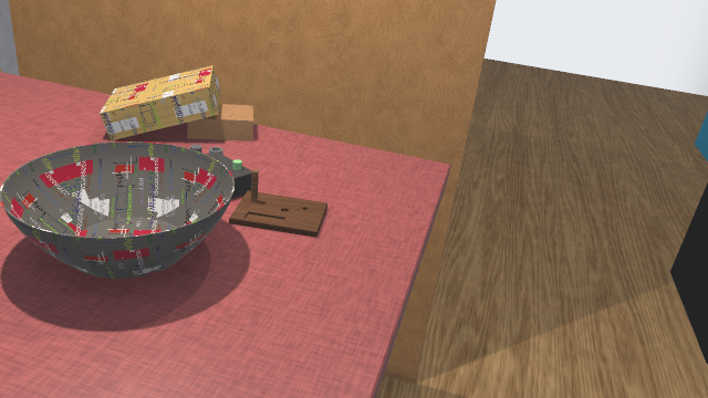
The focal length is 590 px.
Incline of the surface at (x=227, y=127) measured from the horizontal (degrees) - 90 degrees
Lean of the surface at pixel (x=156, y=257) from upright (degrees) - 34 degrees
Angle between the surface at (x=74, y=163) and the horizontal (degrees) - 66 degrees
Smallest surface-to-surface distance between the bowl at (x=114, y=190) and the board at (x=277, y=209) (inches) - 1.6 in
